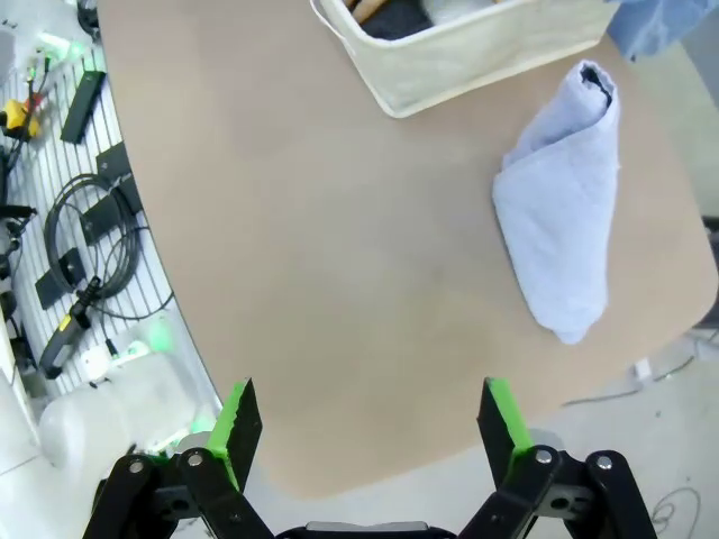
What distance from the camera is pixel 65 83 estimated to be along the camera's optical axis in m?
0.620

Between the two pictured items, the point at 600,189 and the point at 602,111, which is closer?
the point at 602,111

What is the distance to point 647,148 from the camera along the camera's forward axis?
1.178 feet

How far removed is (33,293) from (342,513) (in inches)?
50.67

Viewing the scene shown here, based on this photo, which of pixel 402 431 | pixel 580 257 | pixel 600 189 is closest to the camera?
pixel 600 189

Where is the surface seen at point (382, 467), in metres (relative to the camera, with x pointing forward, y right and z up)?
(0.422, 0.024, -0.210)

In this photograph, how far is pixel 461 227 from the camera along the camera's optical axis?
0.396 m

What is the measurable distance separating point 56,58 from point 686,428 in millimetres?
2313

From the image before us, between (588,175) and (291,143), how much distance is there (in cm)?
29.8

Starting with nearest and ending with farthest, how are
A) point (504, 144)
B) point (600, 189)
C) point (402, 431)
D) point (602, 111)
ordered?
1. point (602, 111)
2. point (600, 189)
3. point (504, 144)
4. point (402, 431)

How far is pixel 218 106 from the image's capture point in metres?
0.427

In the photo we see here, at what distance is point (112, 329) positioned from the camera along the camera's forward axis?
24.22 inches

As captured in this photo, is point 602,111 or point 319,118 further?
point 319,118

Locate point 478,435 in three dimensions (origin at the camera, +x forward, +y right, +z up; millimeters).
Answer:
(406, 126, -168)

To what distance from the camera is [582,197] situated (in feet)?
0.835

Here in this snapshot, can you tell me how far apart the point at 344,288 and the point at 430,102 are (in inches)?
8.24

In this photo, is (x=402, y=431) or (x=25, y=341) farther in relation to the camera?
(x=25, y=341)

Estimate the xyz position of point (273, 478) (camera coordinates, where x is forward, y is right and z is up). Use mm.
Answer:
(441, -104, -239)

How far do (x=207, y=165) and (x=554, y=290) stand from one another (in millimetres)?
386

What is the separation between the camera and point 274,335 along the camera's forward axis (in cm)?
43.0

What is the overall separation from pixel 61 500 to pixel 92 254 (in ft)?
1.509

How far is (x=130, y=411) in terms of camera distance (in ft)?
1.485

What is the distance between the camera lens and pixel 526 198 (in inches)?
11.86
